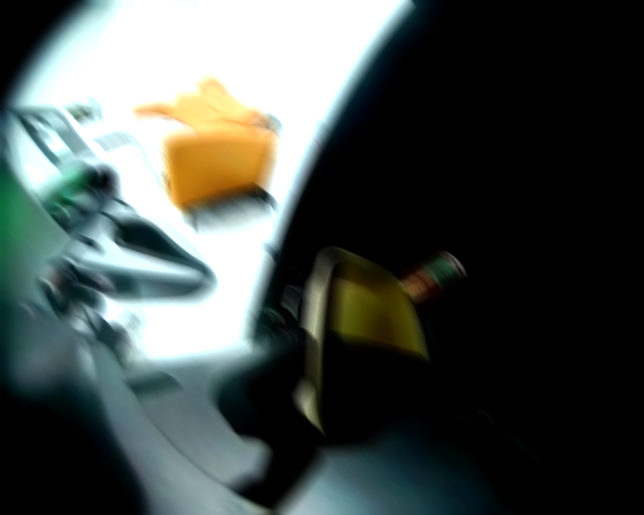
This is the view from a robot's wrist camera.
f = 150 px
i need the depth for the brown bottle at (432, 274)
0.195 metres
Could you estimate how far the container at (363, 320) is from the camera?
0.158 metres
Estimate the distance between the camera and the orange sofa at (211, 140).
0.502 metres
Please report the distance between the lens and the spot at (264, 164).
0.890 metres
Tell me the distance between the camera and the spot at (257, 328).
0.540 metres
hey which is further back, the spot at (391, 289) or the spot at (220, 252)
the spot at (220, 252)
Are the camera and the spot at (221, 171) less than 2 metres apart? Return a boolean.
true
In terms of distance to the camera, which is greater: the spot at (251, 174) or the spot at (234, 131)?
the spot at (251, 174)
